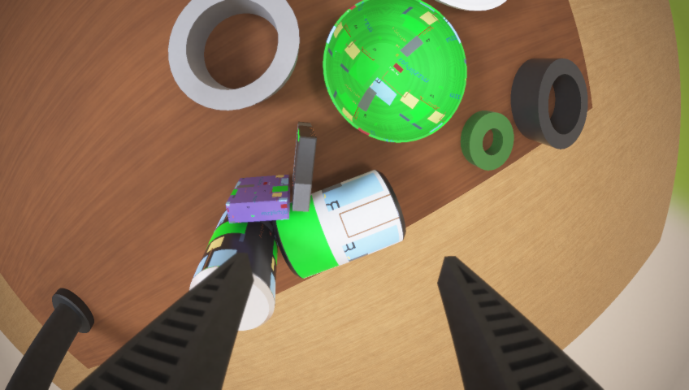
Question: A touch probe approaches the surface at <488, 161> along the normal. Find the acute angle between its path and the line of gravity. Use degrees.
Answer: 0

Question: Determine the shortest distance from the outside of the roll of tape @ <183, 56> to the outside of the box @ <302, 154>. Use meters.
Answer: 0.035

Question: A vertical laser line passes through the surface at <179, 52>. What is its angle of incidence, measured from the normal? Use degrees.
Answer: 0

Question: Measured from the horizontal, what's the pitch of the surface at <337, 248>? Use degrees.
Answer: 1

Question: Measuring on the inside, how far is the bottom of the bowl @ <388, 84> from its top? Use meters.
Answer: 0.048

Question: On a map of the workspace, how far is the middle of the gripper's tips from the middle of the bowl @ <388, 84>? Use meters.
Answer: 0.108

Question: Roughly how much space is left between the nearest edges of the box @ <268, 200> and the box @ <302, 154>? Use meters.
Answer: 0.004

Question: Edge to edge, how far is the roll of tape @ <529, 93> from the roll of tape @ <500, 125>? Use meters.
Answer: 0.021

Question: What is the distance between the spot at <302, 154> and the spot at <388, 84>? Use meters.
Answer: 0.132

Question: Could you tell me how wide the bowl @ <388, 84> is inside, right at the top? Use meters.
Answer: 0.125

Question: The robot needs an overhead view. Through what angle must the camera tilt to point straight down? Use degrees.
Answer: 24

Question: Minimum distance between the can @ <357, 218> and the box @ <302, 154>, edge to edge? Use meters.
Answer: 0.010

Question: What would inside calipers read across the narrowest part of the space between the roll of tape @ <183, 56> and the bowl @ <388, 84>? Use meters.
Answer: 0.020

